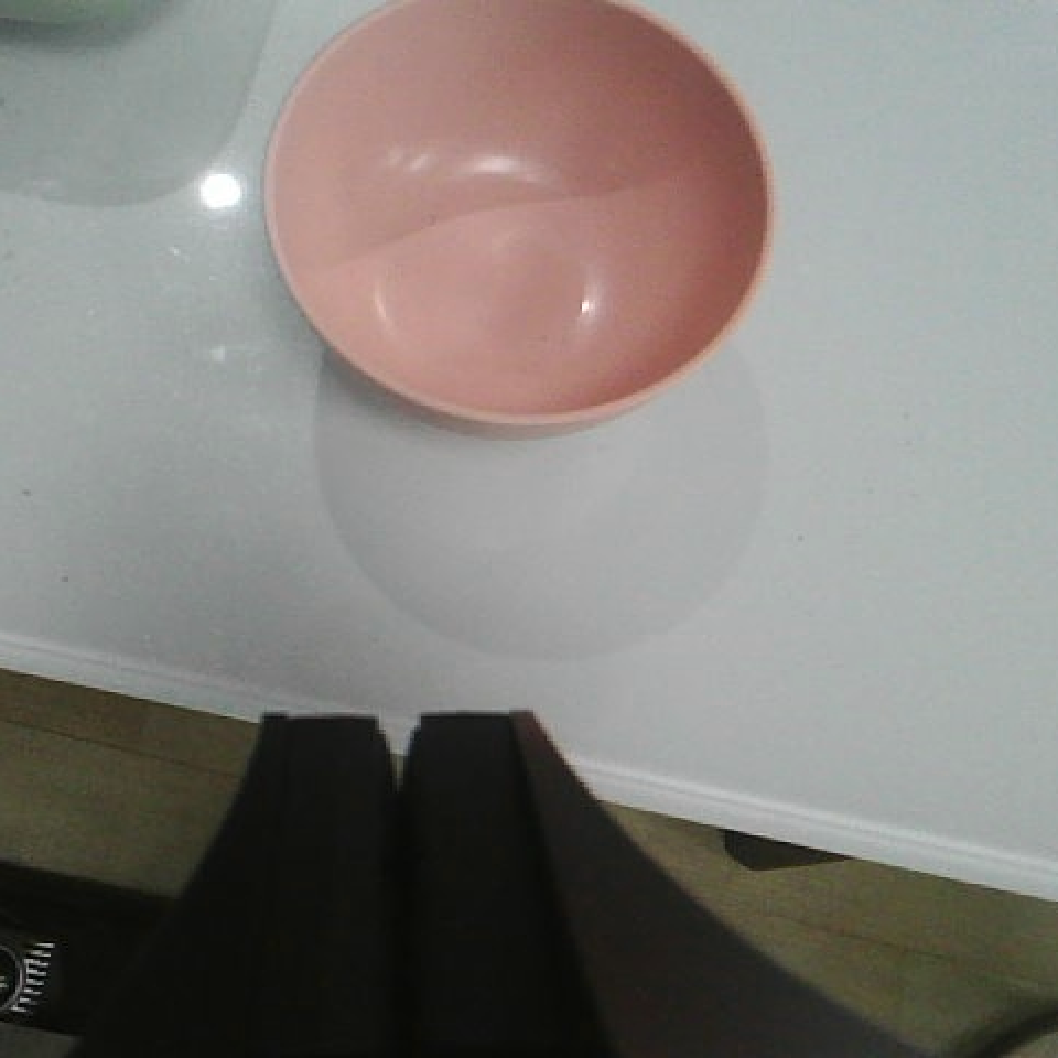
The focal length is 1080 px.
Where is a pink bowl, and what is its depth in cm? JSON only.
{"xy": [521, 208], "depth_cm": 34.7}
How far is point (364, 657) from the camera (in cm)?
31.1
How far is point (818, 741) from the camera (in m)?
0.306
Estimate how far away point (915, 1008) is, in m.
1.015
